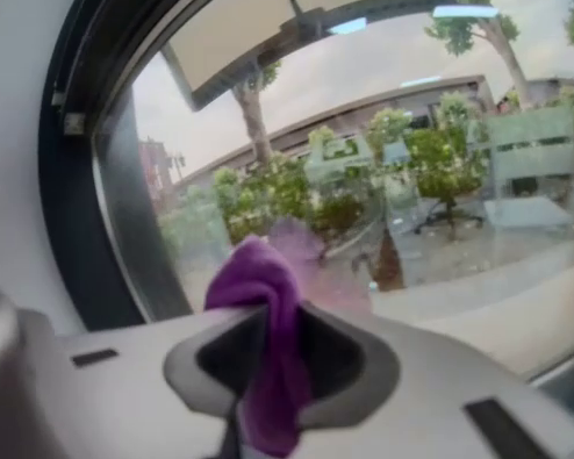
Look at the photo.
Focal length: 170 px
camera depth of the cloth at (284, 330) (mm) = 100
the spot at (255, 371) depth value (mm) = 91
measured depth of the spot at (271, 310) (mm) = 102
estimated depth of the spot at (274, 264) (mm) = 108
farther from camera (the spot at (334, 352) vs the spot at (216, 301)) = spot at (216, 301)
